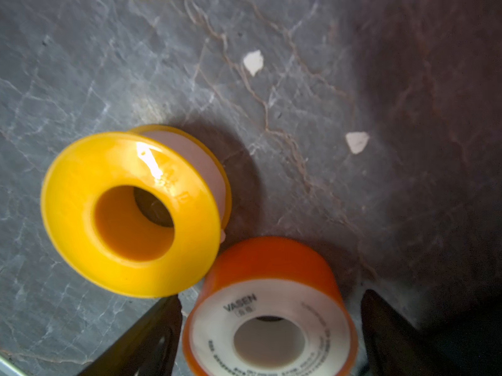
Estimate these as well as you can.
If someone at the camera is told to take the leftmost of the two, which do they pick, the orange sealing-tape roll seen at <293, 315> or the yellow roll seen at <142, 259>? -> the yellow roll
Suppose the yellow roll seen at <142, 259> gets flicked horizontally so it leaves the picture as soon as possible. Does it go left or right? -> left
